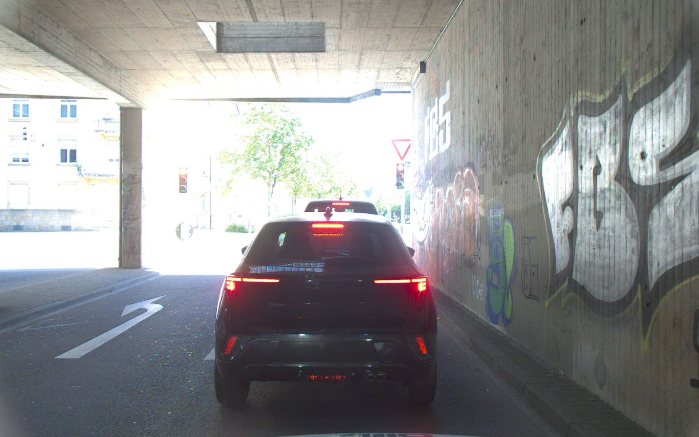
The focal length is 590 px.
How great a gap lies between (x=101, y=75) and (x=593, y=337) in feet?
36.6

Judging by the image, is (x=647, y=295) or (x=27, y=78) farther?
(x=27, y=78)

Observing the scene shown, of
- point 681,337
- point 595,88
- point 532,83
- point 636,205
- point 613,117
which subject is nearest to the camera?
point 681,337

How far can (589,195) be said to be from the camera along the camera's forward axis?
5.03 meters

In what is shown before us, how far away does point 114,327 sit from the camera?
7.91 metres

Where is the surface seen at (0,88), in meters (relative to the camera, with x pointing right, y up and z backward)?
(-5.19, 1.77, -8.61)

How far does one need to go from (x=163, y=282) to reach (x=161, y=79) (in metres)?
5.02

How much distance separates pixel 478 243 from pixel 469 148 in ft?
5.04

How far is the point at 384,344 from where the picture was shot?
4.29 m

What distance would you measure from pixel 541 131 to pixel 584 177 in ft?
3.87

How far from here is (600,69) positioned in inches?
193

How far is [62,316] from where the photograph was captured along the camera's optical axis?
8.65 meters

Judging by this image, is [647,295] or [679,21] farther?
[647,295]

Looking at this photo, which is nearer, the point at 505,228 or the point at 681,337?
the point at 681,337

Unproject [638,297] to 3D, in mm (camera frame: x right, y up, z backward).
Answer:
(2061, -575, -4285)

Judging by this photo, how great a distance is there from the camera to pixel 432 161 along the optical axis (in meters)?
12.8

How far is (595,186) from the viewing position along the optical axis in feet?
16.4

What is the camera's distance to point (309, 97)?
57.5ft

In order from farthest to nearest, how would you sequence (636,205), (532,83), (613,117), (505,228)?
(505,228) → (532,83) → (613,117) → (636,205)

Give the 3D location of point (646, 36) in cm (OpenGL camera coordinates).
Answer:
(207, 121, -417)

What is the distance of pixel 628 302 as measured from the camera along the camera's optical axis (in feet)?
14.6

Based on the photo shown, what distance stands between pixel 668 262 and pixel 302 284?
2496 millimetres

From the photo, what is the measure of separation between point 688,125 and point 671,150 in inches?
8.9
